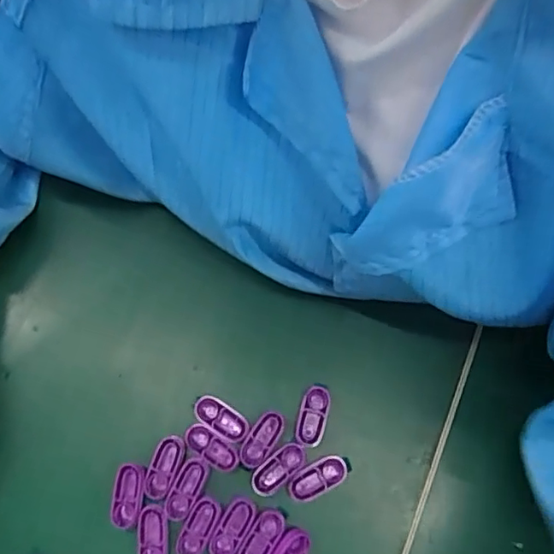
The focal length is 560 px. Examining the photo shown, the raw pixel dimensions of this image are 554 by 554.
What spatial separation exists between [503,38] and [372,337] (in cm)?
18.5

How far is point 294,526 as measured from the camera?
308 mm

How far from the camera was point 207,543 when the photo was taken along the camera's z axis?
0.304 m

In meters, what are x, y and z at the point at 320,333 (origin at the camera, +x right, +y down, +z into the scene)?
(0.026, 0.035, 0.342)

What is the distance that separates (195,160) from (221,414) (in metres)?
0.149

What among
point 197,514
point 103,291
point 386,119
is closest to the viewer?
point 386,119

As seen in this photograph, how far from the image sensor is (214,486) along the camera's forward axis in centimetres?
31.3

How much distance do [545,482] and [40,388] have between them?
0.920 feet

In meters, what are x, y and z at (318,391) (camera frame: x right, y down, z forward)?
(0.024, 0.067, 0.330)

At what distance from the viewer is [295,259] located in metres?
0.295

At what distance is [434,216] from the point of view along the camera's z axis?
235 millimetres

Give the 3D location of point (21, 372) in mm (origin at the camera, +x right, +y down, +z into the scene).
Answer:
(-156, 58, 342)

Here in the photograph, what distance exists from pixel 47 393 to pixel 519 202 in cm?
28.1

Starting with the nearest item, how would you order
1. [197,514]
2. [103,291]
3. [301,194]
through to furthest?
1. [301,194]
2. [197,514]
3. [103,291]

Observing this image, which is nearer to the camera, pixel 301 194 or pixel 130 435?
pixel 301 194

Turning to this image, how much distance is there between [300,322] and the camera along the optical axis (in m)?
0.345

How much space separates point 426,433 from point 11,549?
239mm

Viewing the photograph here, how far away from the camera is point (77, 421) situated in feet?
1.093

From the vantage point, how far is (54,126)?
0.312 m

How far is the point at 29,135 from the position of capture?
306 millimetres

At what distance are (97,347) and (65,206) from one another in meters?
0.098

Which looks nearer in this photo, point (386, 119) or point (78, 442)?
point (386, 119)
